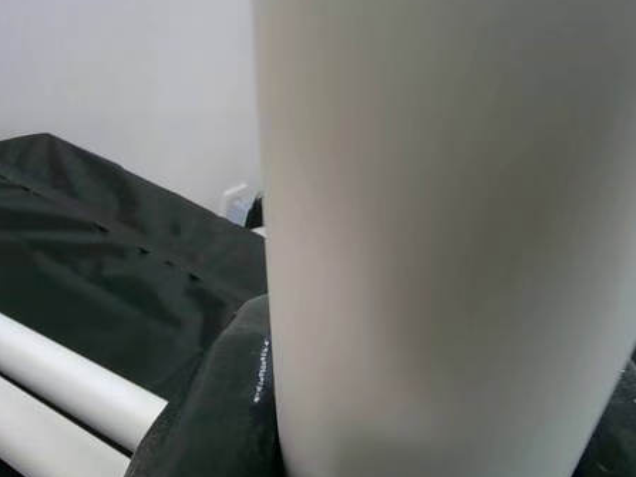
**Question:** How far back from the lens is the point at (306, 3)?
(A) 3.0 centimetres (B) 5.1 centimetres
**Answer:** B

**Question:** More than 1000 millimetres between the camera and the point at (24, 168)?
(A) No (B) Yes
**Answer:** A

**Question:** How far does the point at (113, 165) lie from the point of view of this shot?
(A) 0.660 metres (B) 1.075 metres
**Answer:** A

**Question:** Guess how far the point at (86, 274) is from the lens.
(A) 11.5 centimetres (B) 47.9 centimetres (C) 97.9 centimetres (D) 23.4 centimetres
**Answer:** B

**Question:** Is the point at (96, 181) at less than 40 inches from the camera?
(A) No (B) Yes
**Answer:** B

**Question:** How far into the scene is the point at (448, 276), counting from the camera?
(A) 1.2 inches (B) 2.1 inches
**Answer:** B

